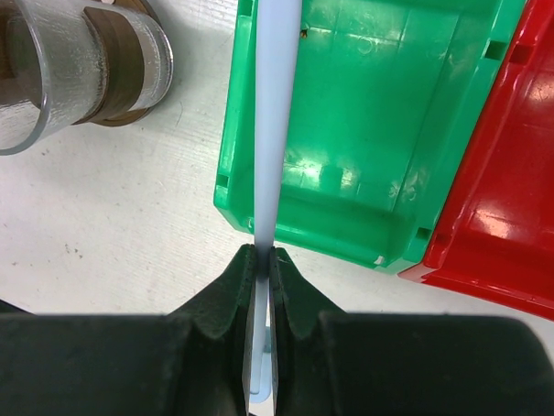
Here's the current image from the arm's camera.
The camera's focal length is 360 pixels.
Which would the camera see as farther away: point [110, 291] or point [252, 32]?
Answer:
point [110, 291]
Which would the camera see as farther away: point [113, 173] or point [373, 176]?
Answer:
point [113, 173]
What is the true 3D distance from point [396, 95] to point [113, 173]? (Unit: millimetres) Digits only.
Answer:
244
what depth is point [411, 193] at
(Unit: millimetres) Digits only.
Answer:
214
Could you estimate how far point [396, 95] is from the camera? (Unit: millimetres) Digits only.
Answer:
237
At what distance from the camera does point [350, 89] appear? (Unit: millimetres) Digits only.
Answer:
243
